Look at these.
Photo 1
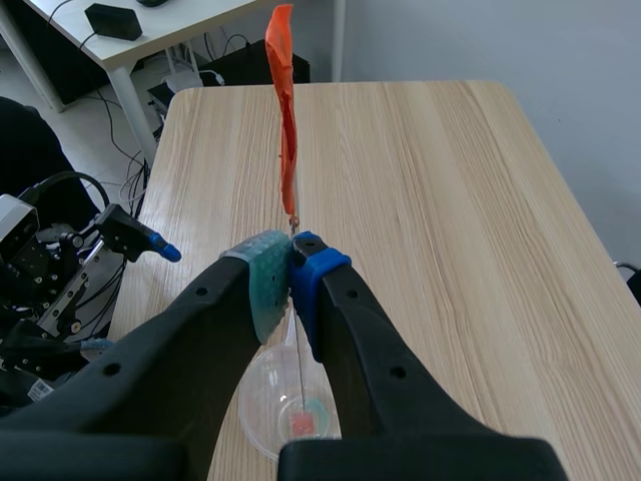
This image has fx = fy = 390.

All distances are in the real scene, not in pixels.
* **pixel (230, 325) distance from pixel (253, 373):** 334mm
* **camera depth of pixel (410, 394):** 62mm
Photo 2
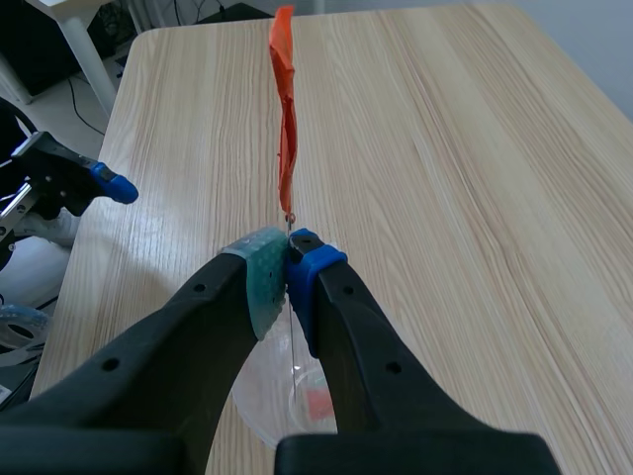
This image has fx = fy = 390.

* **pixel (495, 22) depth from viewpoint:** 573mm
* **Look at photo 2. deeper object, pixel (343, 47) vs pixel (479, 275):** pixel (343, 47)
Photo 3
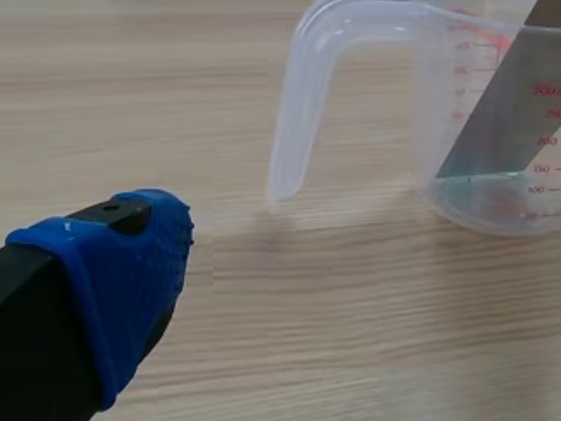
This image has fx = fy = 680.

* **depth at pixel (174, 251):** 113mm
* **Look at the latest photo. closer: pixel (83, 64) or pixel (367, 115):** pixel (367, 115)
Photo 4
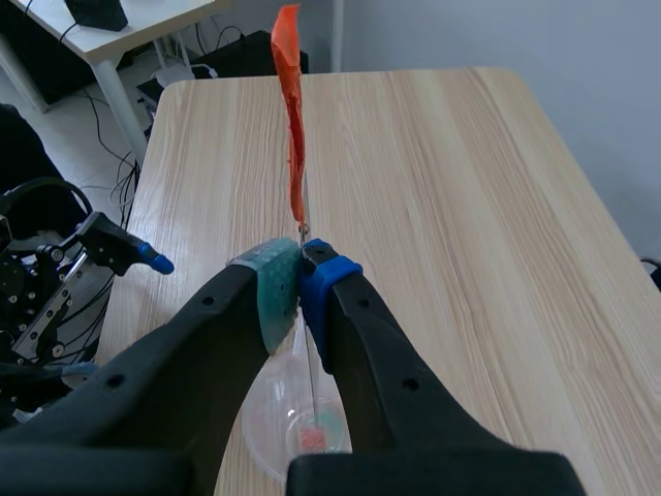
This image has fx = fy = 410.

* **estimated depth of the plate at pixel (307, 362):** 395mm
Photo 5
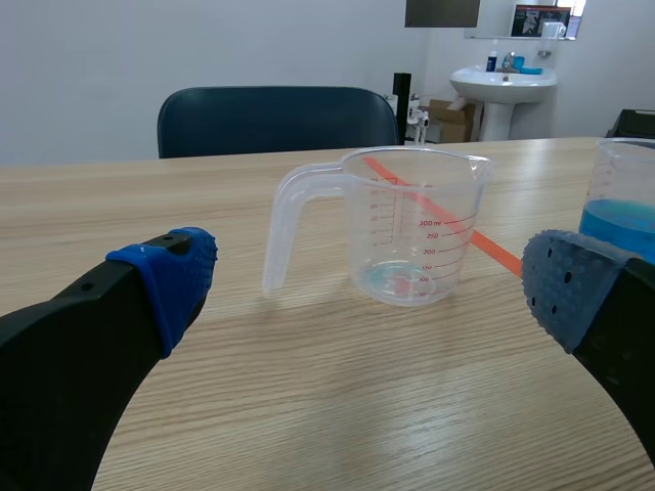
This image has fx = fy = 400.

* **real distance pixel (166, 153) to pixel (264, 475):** 620mm
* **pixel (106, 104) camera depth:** 1053mm
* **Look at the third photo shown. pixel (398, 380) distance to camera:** 195mm
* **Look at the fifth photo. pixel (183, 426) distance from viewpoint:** 179mm
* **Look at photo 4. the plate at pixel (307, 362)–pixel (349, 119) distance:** 375mm
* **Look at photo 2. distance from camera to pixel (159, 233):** 360mm
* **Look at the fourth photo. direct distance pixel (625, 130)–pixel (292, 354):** 806mm
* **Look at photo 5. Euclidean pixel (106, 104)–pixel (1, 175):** 675mm
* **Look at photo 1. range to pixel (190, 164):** 577mm
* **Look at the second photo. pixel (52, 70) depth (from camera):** 1633mm
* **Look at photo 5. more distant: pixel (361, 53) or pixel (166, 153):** pixel (361, 53)
